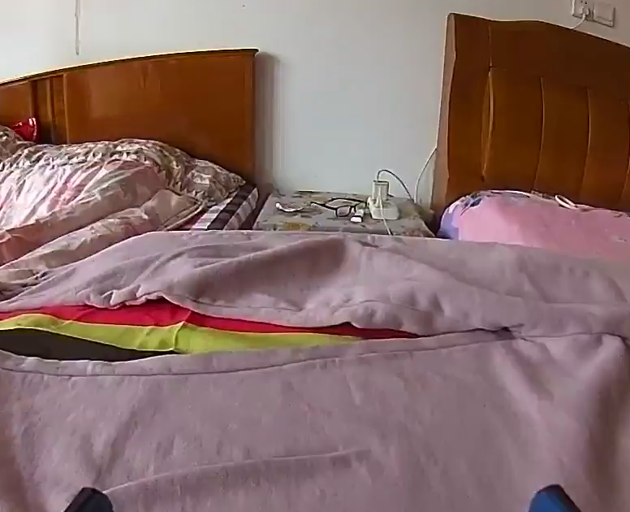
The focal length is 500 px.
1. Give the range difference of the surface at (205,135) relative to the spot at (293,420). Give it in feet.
4.4 feet more distance.
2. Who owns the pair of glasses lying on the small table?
The photo can't tell us
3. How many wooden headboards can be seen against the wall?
Two
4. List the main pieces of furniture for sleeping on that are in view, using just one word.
Beds
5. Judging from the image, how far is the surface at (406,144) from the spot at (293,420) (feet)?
About 4.9 feet apart.
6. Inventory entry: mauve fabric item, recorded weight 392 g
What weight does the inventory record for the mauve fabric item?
392 g
